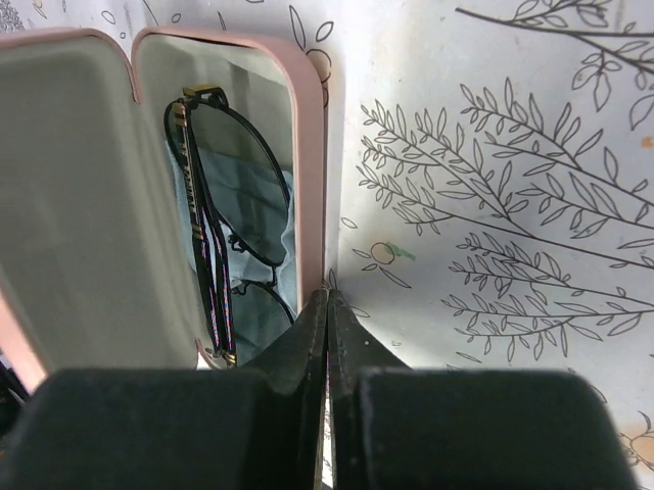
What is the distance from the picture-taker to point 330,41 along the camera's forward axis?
0.345 feet

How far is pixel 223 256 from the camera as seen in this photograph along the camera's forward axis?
15.6 cm

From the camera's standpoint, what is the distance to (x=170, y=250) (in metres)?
0.17

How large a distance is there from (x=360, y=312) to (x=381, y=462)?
120mm

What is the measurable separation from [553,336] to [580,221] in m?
0.03

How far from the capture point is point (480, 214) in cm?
10.2

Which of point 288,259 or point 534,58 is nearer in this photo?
point 534,58

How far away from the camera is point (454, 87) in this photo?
0.302ft

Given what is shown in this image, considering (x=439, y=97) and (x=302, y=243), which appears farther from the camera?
(x=302, y=243)

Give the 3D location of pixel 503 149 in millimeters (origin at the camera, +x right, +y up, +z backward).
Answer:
(40, 23, -92)

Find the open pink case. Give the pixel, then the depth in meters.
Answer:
[310, 153], 0.114 meters

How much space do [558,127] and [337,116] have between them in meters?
0.06

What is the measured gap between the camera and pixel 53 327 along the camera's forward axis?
13.6cm

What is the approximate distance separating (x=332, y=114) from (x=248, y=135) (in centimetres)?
3.3

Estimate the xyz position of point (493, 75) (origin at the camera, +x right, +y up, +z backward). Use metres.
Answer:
(0.035, 0.038, -0.086)

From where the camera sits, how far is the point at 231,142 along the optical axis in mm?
139

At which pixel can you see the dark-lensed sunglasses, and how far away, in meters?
[240, 193], 0.147 meters

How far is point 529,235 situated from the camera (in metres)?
0.10

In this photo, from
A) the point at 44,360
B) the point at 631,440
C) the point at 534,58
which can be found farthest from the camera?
the point at 44,360
